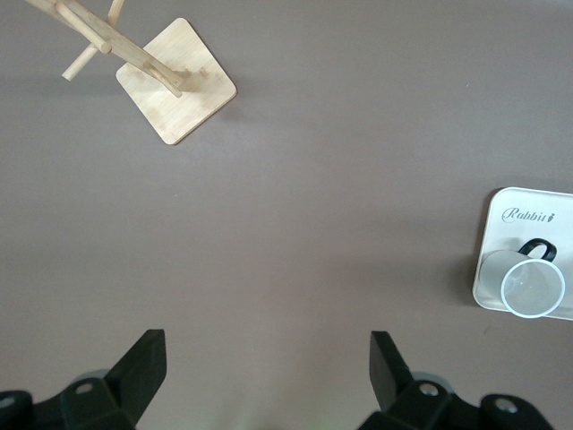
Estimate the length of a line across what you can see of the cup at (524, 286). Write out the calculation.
True size ≈ 10.9 cm
Edges: (513, 251), (535, 317)
Apparent size = √((535 − 513)² + (317 − 251)²) = 70 px
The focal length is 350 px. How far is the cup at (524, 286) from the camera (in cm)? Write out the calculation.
Distance = focal length × true size / apparent size = 350 × 10.9 / 70 = 54.5 cm
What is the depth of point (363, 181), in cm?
61.9
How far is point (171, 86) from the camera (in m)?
0.49
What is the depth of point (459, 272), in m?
0.63
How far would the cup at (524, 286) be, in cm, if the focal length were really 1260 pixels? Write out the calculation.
Distance = focal length × true size / apparent size = 1260 × 10.9 / 70 = 196.2 cm
